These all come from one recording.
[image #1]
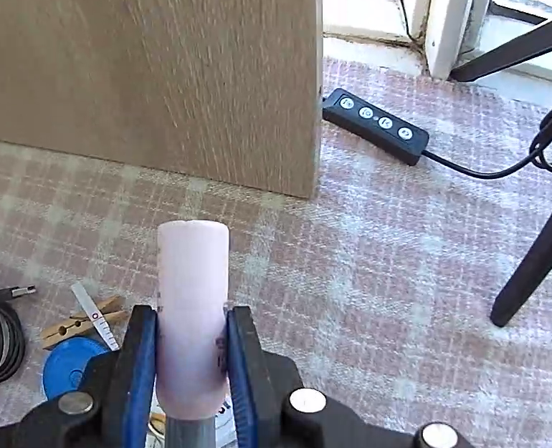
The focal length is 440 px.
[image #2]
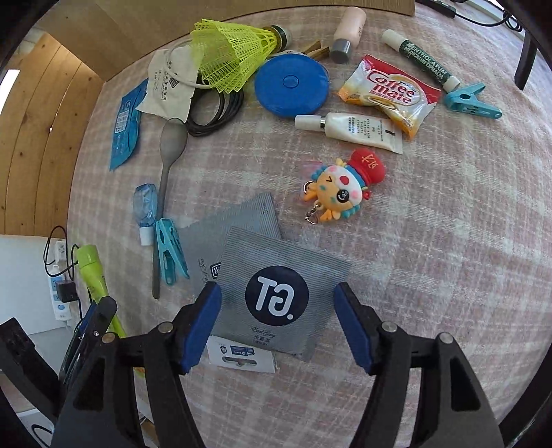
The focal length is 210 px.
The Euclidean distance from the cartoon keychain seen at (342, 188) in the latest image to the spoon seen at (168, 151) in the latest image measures 0.144 m.
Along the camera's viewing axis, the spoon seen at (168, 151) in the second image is 0.156 m out.
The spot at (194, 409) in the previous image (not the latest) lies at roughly 0.109 m from the camera.
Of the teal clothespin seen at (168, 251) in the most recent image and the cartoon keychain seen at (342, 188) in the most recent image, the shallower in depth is the cartoon keychain.
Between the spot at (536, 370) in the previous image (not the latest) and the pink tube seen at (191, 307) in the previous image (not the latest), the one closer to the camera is the pink tube seen at (191, 307) in the previous image (not the latest).
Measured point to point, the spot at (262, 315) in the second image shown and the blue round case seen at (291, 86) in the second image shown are 0.147 m apart.
